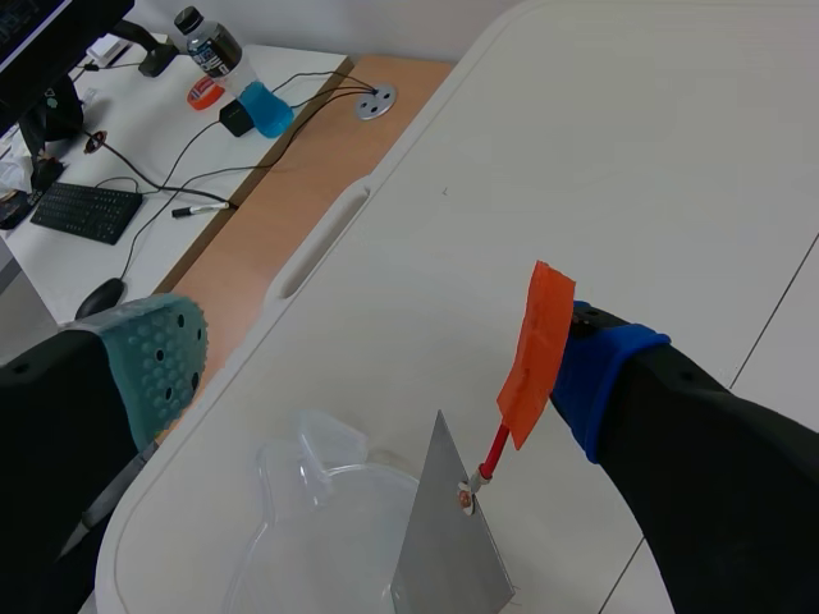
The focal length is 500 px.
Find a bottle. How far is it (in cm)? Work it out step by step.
Pixel: (214, 50)
Edge pixels: (219, 83), (248, 57)
Apparent size = √((248 − 219)² + (83 − 57)²) = 39 px
Actual size ≈ 6.0 cm
Depth = focal length × actual size / apparent size = 500 × 6.0 / 39 = 76.9 cm
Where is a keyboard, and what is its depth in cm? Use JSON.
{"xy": [95, 214], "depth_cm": 99.7}
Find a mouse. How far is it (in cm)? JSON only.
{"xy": [109, 293], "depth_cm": 83.4}
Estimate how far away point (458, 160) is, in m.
0.35
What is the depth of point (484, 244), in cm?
30.6
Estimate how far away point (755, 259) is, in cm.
23.5
